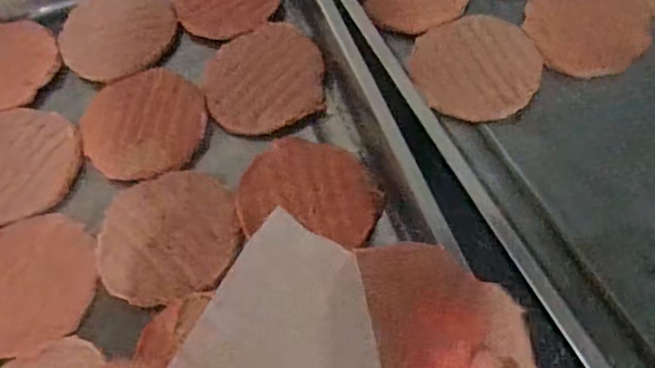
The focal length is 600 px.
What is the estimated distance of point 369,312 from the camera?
270 mm

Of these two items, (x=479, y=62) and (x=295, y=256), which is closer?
(x=295, y=256)

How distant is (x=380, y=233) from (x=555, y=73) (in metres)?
0.21

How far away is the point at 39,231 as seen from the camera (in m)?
0.49

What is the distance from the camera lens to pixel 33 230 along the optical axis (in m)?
0.49

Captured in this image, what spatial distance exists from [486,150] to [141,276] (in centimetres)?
29.5

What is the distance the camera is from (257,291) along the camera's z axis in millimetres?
256

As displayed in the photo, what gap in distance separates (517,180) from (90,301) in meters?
0.35

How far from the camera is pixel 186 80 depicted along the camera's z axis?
543mm

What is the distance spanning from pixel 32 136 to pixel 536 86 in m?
0.44

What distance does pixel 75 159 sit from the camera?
52.4cm

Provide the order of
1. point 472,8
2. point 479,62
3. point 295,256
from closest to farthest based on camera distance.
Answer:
point 295,256 → point 479,62 → point 472,8

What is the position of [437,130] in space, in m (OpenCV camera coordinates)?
(0.086, -0.041, 0.461)

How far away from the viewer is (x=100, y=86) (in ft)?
1.82

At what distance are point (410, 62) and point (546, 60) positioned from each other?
120 mm

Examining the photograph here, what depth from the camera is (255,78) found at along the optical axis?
0.54 m

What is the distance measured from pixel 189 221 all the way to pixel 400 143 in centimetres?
18.0

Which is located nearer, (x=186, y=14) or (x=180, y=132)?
(x=180, y=132)

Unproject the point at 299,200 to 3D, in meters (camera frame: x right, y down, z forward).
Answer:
(-0.022, 0.013, 0.474)

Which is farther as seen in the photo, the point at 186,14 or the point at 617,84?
the point at 186,14

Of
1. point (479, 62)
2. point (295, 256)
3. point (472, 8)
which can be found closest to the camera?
point (295, 256)

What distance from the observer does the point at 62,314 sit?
462 mm

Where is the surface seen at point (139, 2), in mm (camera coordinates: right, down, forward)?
(-184, -179, 584)
